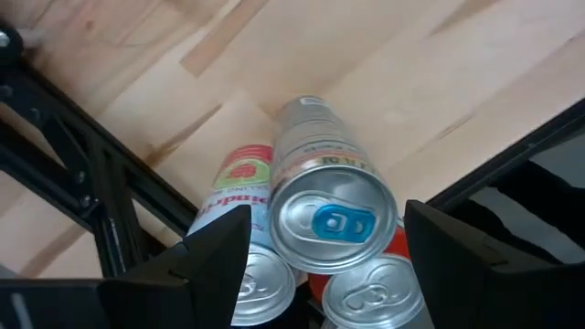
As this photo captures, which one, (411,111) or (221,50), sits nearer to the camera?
(221,50)

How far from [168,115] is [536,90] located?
29.3cm

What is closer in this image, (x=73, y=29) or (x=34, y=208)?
(x=73, y=29)

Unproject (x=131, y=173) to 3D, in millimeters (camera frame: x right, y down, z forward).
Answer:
(-130, 5, 235)

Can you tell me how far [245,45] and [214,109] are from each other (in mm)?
54

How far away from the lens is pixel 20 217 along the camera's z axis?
265 millimetres

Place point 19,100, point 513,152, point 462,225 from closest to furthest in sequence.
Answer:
point 462,225
point 19,100
point 513,152

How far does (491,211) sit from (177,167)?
0.29m

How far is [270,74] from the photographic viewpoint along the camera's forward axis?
0.22 metres

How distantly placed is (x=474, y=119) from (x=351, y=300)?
0.18 meters

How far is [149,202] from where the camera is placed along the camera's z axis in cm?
24.7

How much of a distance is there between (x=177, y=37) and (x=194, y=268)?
0.20m

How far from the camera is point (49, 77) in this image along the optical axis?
0.720 ft

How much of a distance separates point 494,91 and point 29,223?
1.371 feet

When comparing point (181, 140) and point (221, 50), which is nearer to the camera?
point (221, 50)

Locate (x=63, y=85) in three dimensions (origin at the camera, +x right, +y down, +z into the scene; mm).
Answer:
(-175, -62, 222)

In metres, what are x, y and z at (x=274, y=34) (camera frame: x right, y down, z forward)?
(-0.014, -0.095, 0.212)

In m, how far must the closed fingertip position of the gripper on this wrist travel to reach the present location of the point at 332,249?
0.02

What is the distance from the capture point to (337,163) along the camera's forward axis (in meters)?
0.11

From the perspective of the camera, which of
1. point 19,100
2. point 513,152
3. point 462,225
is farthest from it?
point 513,152

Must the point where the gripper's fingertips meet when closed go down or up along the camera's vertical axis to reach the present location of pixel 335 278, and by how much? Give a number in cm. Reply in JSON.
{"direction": "down", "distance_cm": 3.8}

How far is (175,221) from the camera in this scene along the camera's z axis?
0.26 meters

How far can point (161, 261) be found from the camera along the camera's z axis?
0.210 feet

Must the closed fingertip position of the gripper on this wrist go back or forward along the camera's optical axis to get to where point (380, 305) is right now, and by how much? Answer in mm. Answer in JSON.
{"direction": "forward", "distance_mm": 49}

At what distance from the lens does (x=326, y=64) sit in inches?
8.71

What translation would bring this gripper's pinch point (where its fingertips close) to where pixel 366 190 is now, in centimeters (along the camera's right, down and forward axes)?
(1.8, -1.0, 0.7)

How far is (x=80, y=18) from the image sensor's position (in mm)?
204
